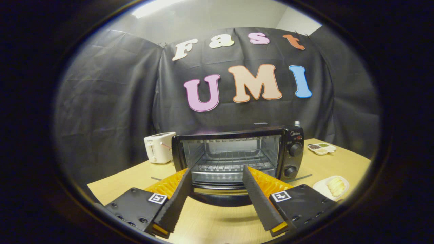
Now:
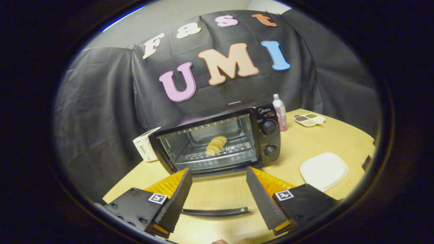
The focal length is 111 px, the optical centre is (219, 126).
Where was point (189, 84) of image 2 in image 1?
[212, 96]
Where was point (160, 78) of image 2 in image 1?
[185, 84]
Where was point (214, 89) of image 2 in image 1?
[236, 107]
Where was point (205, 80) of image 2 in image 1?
[230, 96]
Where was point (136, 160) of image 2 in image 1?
[138, 158]
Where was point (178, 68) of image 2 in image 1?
[205, 78]
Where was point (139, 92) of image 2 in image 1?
[160, 92]
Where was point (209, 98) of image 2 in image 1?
[229, 115]
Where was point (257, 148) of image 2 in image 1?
[279, 168]
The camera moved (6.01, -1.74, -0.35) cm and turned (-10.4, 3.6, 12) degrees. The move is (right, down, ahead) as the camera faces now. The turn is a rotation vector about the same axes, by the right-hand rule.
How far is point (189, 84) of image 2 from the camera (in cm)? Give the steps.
Match in image 1: (212, 96)
Lens distortion: too large to triangulate
Depth by eye ≈ 69.7 cm
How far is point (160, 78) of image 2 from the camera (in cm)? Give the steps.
Match in image 1: (185, 84)
Lens distortion: too large to triangulate
Depth by eye ≈ 70.6 cm
